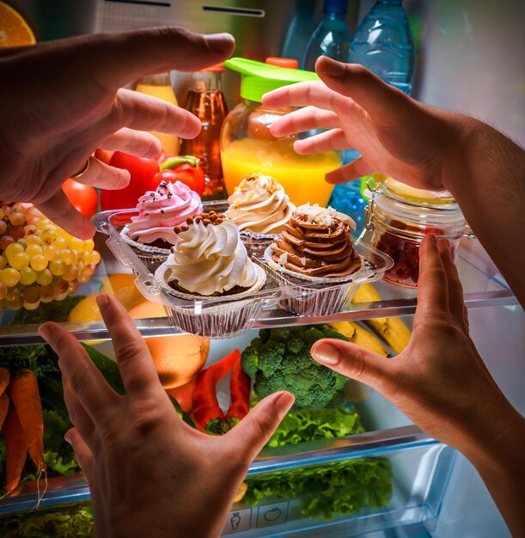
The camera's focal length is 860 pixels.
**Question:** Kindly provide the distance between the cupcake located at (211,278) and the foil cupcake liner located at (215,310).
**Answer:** I'd say 27 millimeters.

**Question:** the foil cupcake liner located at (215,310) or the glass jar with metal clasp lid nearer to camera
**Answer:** The closer one is the foil cupcake liner.

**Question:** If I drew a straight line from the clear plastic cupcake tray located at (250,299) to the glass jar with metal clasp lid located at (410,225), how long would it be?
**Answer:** roughly 177 millimeters

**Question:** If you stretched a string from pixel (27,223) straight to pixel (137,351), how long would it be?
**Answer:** I'd say 214 millimeters.

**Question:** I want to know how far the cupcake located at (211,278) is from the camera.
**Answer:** Approximately 665 millimeters.

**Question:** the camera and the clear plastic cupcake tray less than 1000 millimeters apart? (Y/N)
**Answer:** Y

